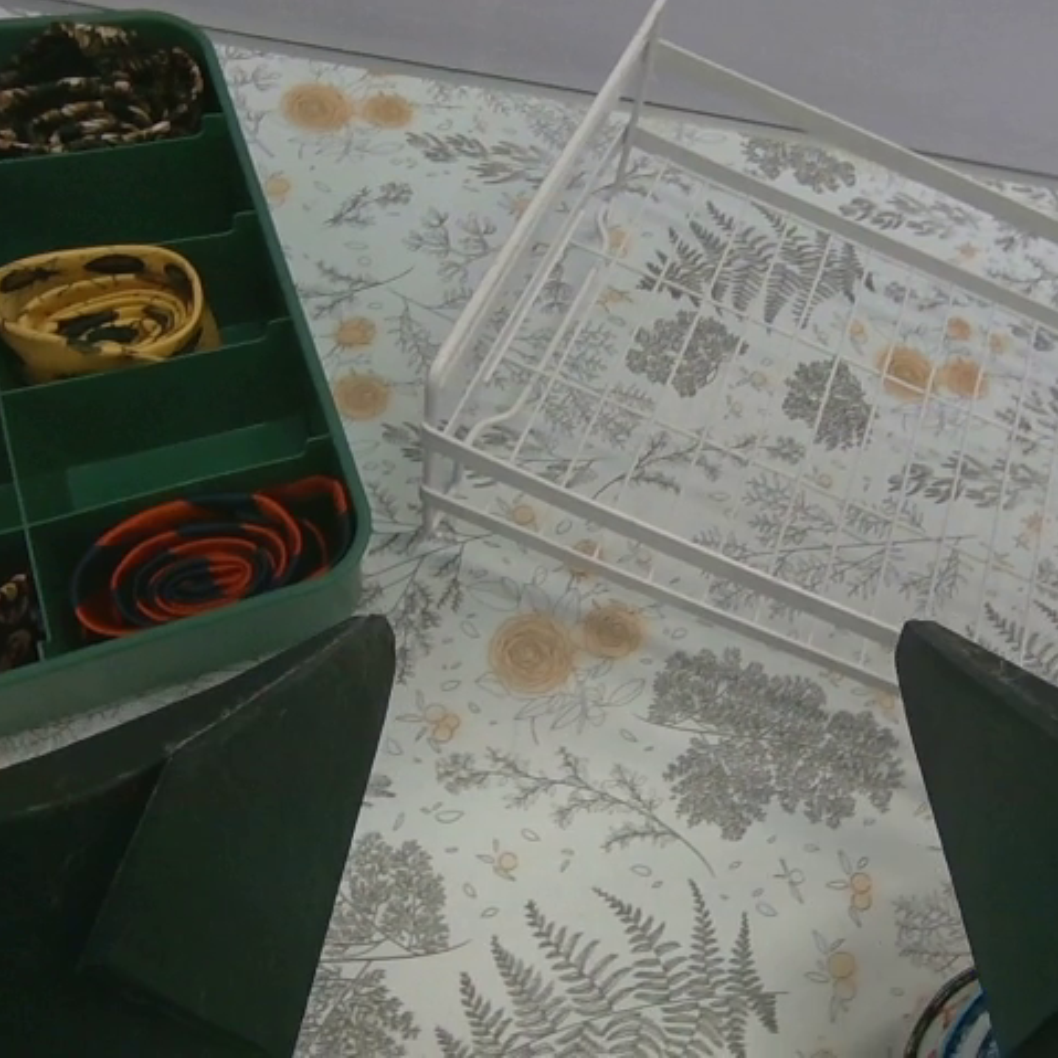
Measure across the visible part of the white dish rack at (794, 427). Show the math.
True size ≈ 26.3 cm
Edge pixels: (850, 675), (1020, 203)
Size in pixels = sqrt((1020 - 850)^2 + (675 - 203)^2) = 502 px
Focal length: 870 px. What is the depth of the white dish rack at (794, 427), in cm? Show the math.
Depth = focal length * true size / size in pixels = 870 * 26.3 / 502 = 45.6 cm
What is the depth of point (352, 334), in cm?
45.6
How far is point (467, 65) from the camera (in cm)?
56.2
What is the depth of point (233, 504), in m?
0.35
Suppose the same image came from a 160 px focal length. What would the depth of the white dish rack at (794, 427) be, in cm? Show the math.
Depth = focal length * true size / size in pixels = 160 * 26.3 / 502 = 8.4 cm
